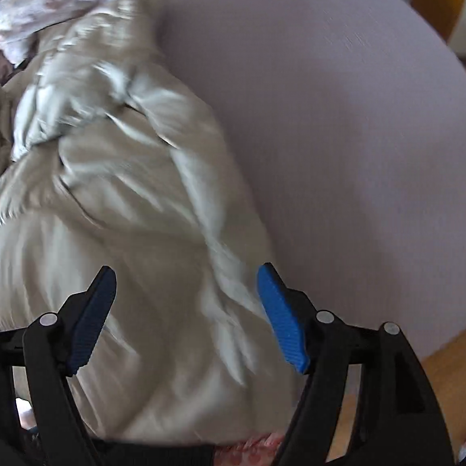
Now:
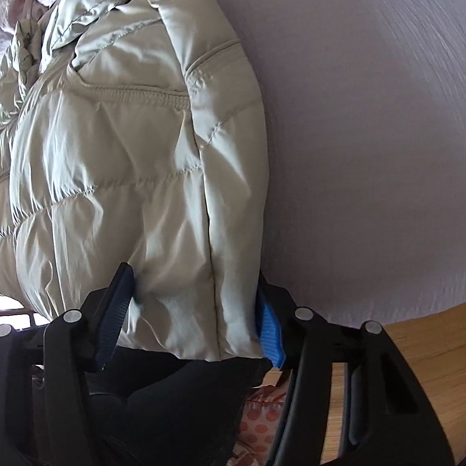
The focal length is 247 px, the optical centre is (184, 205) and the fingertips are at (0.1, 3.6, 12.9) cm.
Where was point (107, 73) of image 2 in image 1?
[118, 215]
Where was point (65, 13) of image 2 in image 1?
[50, 107]
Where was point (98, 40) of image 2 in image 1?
[98, 164]
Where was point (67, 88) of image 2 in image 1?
[63, 214]
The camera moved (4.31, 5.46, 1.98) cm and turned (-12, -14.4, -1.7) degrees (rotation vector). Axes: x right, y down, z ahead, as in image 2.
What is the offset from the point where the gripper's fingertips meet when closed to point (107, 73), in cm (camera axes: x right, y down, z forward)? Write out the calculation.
In image 1: (118, 215)
Lens distortion: too large to triangulate
Depth ≈ 13.2 cm
Right of the camera ≈ -4.8 cm
Down from the camera ≈ -8.2 cm
Offset = (right, down, depth) - fingertips = (-4.8, -8.2, 13.2) - (0.1, 3.6, 12.9) = (-4.9, -11.8, 0.3) cm
Between the fingers? no
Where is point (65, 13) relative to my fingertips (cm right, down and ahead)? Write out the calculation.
In image 1: (50, 107)
Lens distortion: too large to triangulate
Depth ≈ 15.7 cm
Right of the camera ≈ -11.0 cm
Down from the camera ≈ -17.9 cm
Offset = (right, down, depth) - fingertips = (-11.0, -17.9, 15.7) - (0.1, 3.6, 12.9) = (-11.1, -21.5, 2.8) cm
Between the fingers? no
